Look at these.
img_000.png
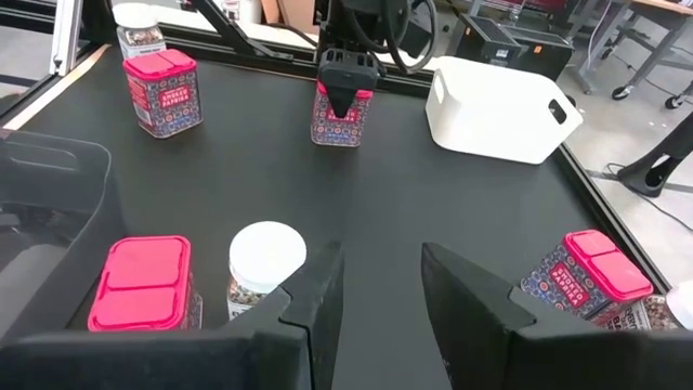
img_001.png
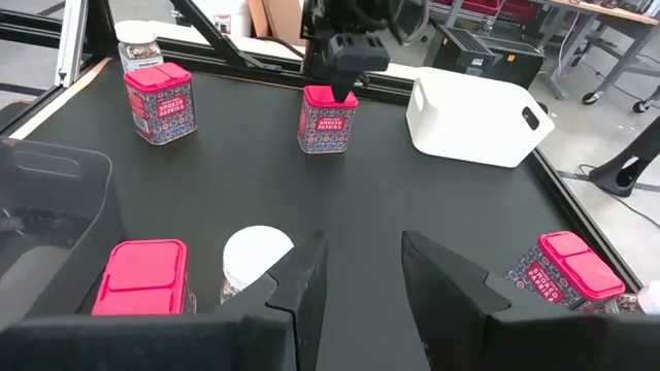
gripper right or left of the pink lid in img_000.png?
right
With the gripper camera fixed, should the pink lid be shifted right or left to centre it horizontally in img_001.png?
right
